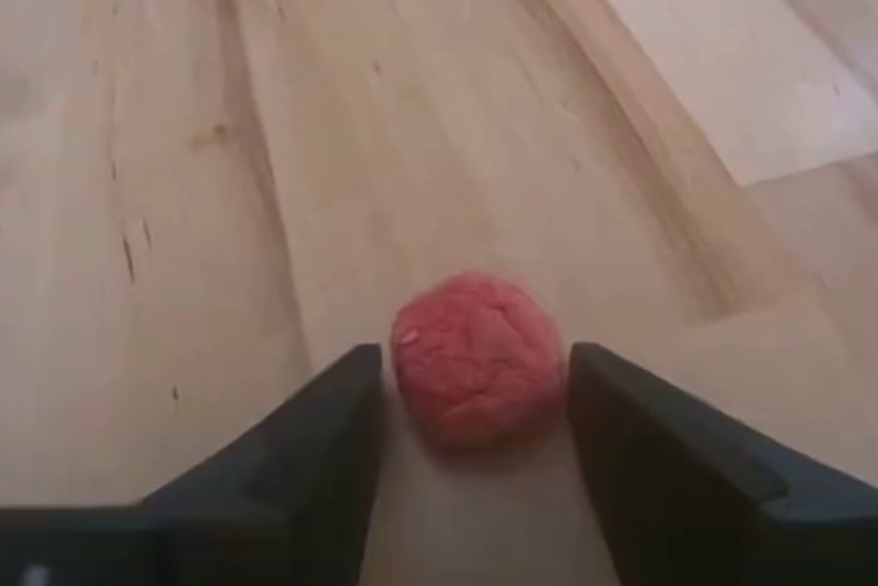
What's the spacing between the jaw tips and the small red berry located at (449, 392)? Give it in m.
0.016
